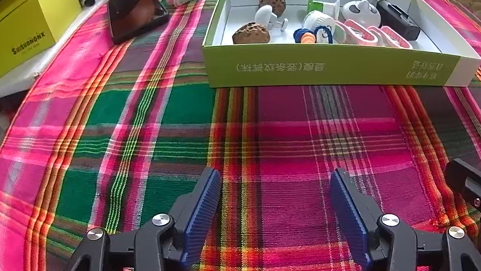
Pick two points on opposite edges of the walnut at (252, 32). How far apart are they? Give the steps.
Actual size ≈ 2.7 cm
Edges: (234, 33), (268, 32)
Apparent size = √((268 - 234)² + (33 - 32)²) = 34 px
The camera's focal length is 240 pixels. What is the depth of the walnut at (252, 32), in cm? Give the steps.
Depth = focal length × actual size / apparent size = 240 × 2.7 / 34 = 19.1 cm
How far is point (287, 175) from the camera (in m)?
0.13
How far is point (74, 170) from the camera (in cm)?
11.9
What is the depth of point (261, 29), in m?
0.18
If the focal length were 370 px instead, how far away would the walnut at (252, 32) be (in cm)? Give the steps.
Depth = focal length × actual size / apparent size = 370 × 2.7 / 34 = 29.4 cm
